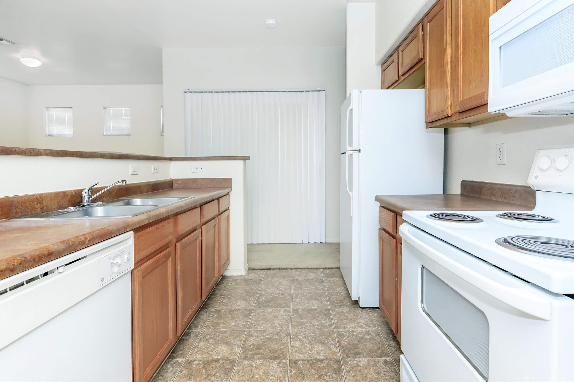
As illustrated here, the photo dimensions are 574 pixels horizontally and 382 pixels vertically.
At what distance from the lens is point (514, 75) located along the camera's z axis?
1035 millimetres

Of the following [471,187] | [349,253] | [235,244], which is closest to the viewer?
[471,187]

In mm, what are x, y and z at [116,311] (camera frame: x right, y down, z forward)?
(-620, 439, 1099)

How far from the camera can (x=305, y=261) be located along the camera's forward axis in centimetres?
345

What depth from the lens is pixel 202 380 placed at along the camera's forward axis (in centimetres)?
151

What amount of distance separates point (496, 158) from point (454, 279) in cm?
124

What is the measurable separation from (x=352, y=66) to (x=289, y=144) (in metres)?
1.59

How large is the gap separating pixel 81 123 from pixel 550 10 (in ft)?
22.5

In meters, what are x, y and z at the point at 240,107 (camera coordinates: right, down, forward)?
(-0.66, -1.19, 4.31)

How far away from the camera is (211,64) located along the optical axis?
4285 mm

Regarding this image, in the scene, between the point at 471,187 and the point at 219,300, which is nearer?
the point at 471,187

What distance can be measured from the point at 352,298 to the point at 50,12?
4220 millimetres

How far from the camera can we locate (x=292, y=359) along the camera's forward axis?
168 centimetres

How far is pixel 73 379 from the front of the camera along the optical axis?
87cm

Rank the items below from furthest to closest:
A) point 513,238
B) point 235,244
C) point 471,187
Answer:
1. point 235,244
2. point 471,187
3. point 513,238

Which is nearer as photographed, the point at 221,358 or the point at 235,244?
the point at 221,358

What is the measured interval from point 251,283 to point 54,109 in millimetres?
5689

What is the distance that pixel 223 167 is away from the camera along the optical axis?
10.0ft

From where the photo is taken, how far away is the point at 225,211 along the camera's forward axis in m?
2.84

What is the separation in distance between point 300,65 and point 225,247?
2821 millimetres

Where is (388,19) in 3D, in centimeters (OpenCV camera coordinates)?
(85, -143, 253)

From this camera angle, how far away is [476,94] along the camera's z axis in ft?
4.83
